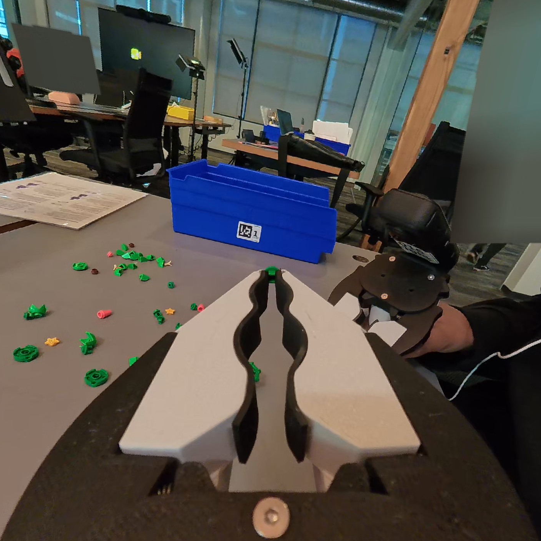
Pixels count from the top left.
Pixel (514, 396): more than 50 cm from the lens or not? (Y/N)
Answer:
N
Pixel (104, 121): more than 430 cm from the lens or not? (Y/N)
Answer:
N
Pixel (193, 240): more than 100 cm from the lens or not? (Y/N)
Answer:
N
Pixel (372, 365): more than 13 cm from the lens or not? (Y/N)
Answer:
N
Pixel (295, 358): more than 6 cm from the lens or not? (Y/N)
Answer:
Y
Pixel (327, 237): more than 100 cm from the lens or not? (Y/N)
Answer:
N
